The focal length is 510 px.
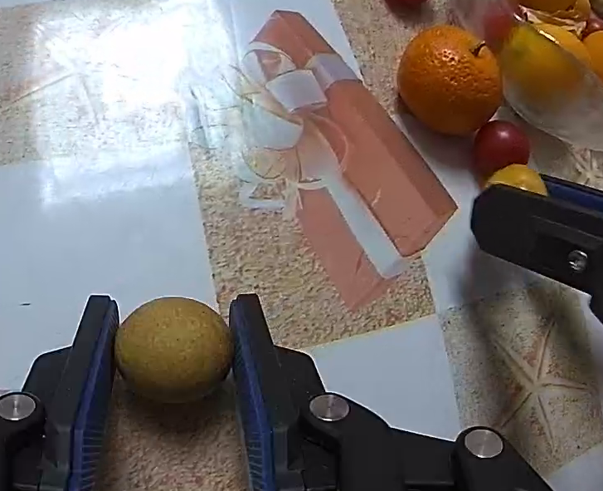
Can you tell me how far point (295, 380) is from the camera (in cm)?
9.8

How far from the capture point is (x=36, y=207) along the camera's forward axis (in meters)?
0.132

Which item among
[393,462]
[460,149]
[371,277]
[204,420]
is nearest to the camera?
[393,462]

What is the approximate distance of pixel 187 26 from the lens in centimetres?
16.2

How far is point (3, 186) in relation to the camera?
0.131 meters

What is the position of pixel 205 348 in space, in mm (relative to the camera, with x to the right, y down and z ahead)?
(-20, 23, 108)

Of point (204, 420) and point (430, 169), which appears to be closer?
point (204, 420)

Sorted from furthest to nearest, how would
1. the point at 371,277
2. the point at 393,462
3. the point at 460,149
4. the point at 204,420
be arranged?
the point at 460,149, the point at 371,277, the point at 204,420, the point at 393,462

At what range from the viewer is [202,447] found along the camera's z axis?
4.98 inches

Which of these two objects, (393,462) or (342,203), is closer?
(393,462)

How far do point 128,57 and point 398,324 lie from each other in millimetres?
120

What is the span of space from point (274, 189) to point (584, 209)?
0.292 feet

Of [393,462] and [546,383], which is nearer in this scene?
[393,462]

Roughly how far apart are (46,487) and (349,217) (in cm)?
11.4

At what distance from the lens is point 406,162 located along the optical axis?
6.55 inches

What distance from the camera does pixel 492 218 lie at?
135mm

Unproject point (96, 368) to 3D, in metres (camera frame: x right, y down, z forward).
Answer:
(-0.038, 0.024, 0.090)

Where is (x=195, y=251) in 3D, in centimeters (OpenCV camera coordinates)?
(-2.9, 0.2, 14.1)

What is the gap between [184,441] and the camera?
12.6 cm

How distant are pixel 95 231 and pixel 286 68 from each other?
8.3 centimetres

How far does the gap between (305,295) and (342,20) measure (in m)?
0.103

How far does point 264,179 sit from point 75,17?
8.9 centimetres

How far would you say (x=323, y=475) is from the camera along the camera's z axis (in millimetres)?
77
